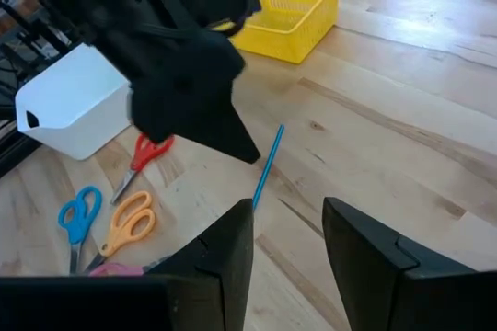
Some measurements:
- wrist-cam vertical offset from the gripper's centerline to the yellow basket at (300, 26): 8.1 cm up
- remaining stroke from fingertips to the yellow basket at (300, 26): 27.2 cm
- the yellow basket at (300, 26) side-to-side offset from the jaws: 2.8 cm to the right
